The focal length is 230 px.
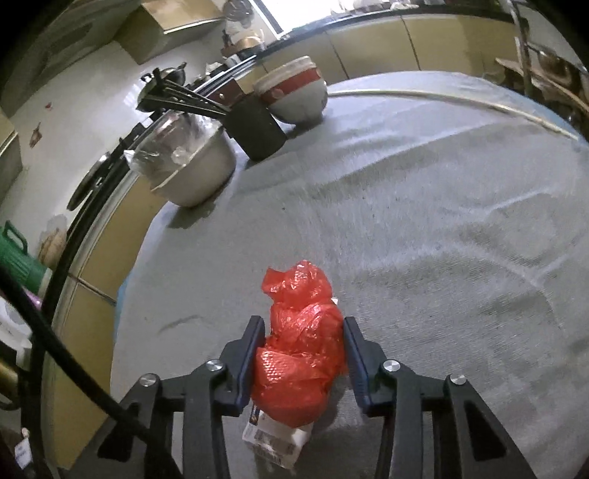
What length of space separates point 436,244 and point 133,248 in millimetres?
621

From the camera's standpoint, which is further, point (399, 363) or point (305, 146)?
point (305, 146)

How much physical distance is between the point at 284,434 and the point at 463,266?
0.16m

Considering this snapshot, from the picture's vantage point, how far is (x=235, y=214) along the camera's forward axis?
297mm

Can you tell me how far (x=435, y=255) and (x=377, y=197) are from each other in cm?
7.9

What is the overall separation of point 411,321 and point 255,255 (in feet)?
0.52

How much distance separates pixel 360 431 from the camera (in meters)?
0.10

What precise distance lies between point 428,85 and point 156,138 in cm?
46.2

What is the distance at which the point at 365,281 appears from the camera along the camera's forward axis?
160 millimetres

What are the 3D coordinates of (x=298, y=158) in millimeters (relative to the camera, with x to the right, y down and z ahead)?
(5, -112, 306)

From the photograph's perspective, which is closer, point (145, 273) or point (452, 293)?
point (452, 293)

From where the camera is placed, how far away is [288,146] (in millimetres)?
343

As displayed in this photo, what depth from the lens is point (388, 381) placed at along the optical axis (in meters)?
0.07

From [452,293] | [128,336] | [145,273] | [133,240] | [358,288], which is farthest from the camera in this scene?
[133,240]

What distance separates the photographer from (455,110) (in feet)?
0.73

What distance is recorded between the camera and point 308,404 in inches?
3.04

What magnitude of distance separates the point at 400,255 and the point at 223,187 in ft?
1.01

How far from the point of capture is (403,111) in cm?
26.9

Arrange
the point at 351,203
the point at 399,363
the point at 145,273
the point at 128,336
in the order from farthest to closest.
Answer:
the point at 145,273, the point at 128,336, the point at 351,203, the point at 399,363

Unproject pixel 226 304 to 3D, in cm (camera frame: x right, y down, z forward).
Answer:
(-6.6, 6.2, 21.2)

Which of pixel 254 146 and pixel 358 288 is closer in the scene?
pixel 358 288

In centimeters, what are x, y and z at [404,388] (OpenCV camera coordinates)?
(3.6, 4.8, 5.8)

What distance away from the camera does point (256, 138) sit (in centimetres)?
33.8
